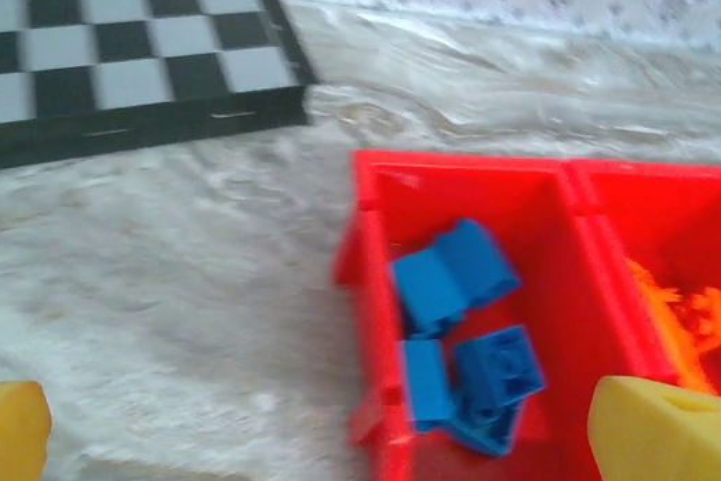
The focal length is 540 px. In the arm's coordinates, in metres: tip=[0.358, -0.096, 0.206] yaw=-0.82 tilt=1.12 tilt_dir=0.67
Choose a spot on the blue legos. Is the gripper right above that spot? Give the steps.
Blue legos: at (496, 370)
Where the gripper would land: below the image
Gap right in the image ≈ 0.110 m
Gap up in the image ≈ 0.068 m
Image right, in the arm's axes = (cos(yaw), sin(yaw)) = (cos(-0.82), sin(-0.82)) = (0.682, -0.731)
Image up, in the arm's axes = (-sin(yaw), cos(yaw)) = (0.731, 0.682)
Move = gap right × image right + gap up × image up = 0.110 × (0.682, -0.731) + 0.068 × (0.731, 0.682) = (0.125, -0.034) m
New position = tip + move = (0.358, -0.096) + (0.125, -0.034) = (0.483, -0.130) m
Length of the move = √(0.125² + (-0.034)²) = 0.130 m
Lined up (within 0.02 m)? 0.130 ≥ 0.02, so no
